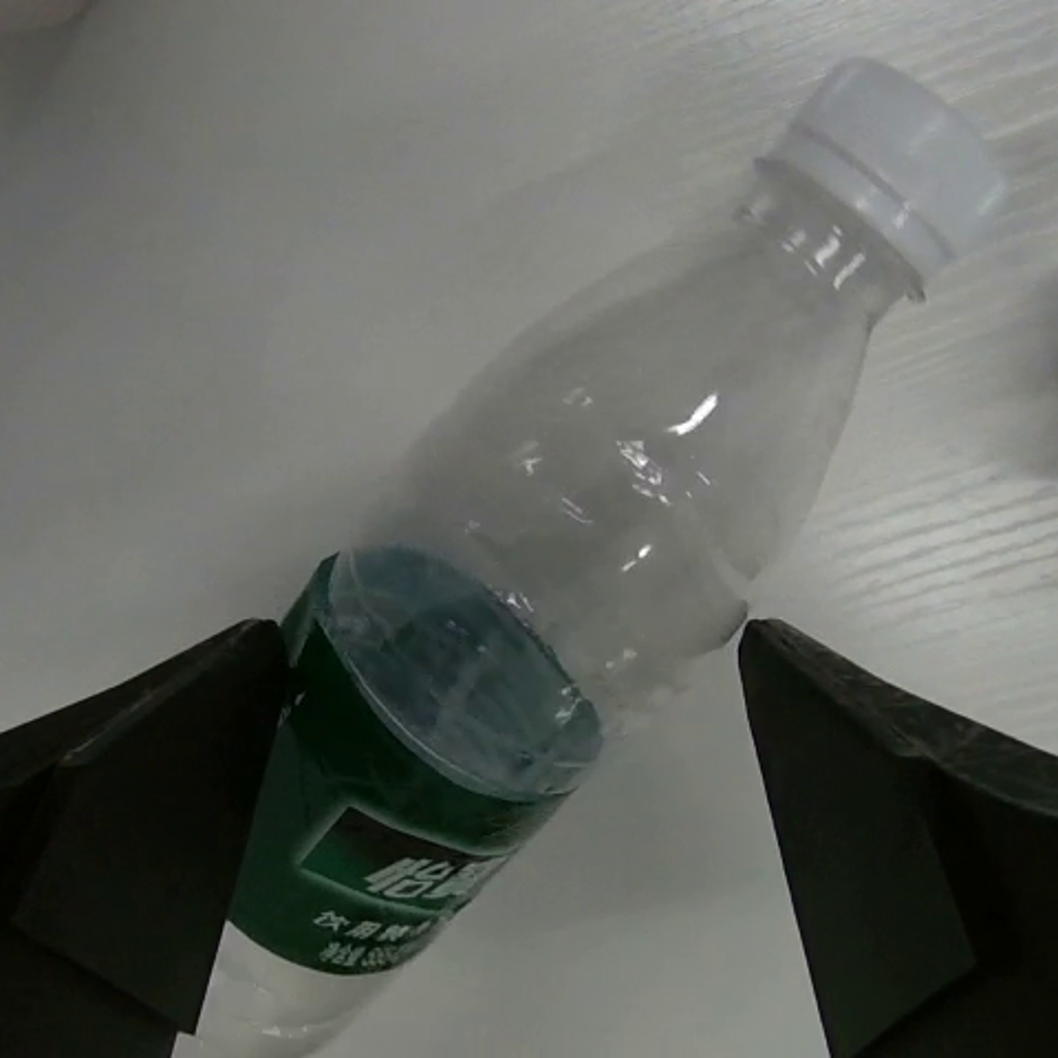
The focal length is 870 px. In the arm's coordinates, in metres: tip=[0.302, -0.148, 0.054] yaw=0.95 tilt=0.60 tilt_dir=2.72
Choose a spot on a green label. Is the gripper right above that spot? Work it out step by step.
Green label: at (342, 799)
Where the gripper would land: (508, 635)
Error right in the image ≈ -0.023 m
Error up in the image ≈ -0.020 m
Image right, in the arm's axes = (cos(yaw), sin(yaw)) = (cos(0.95), sin(0.95)) = (0.582, 0.813)
Image up, in the arm's axes = (-sin(yaw), cos(yaw)) = (-0.813, 0.582)
Move = error right × image right + error up × image up = -0.023 × (0.582, 0.813) + (-0.020) × (-0.813, 0.582) = (0.003, -0.030) m
New position = tip + move = (0.302, -0.148) + (0.003, -0.030) = (0.305, -0.178) m
Distance to move = √(0.003² + (-0.030)²) = 0.030 m
Lined up (within 0.02 m)? 0.030 ≥ 0.02, so no
